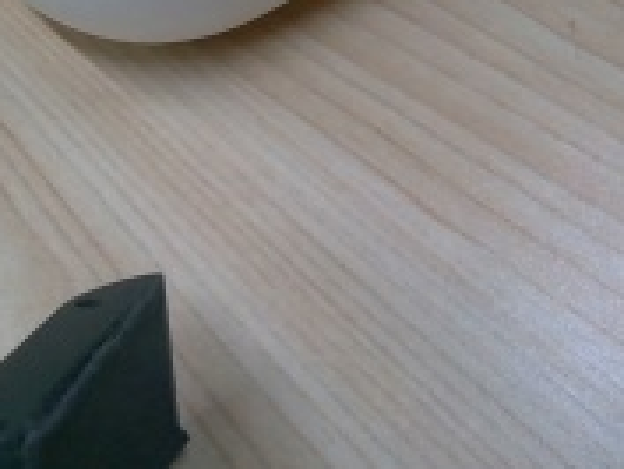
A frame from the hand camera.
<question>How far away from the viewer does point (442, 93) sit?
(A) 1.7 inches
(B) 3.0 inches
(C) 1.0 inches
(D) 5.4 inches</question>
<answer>(D)</answer>
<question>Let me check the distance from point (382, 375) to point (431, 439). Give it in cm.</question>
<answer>1.2 centimeters.</answer>
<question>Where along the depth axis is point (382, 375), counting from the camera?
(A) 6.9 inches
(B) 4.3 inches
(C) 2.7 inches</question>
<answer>(B)</answer>
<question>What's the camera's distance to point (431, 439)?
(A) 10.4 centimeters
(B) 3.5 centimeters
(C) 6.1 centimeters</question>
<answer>(A)</answer>
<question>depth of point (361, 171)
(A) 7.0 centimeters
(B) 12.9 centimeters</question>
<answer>(B)</answer>
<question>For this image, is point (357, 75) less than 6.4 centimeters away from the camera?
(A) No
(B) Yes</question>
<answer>(A)</answer>
